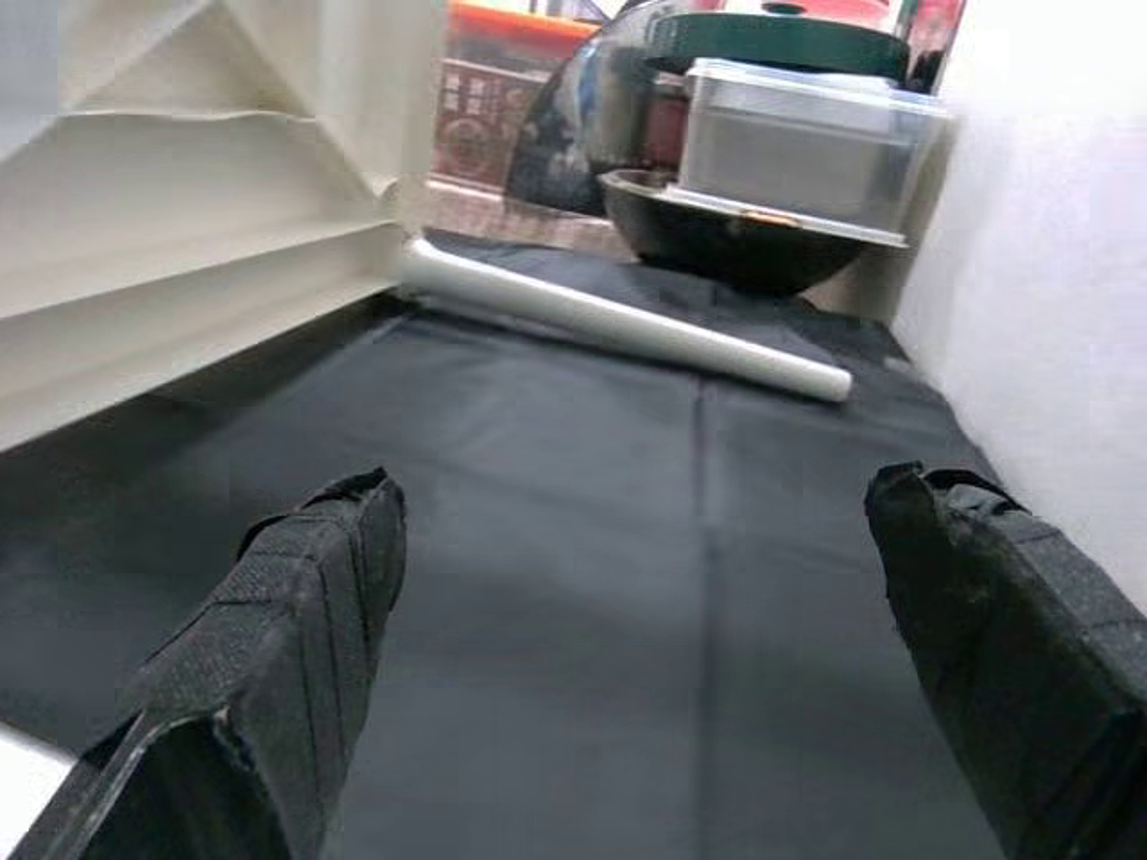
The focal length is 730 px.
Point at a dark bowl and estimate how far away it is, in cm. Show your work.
Location: (758, 269)
Opposite edges: (606, 202), (828, 277)
Span in the image = sqrt((828 - 606)**2 + (277 - 202)**2) = 234 px
Physical span ~ 29.4 cm
Depth = focal length * physical span / span in the image = 730 * 29.4 / 234 = 91.7 cm
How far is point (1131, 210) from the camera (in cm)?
49.2
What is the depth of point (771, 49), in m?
0.835
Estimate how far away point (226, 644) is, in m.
0.064
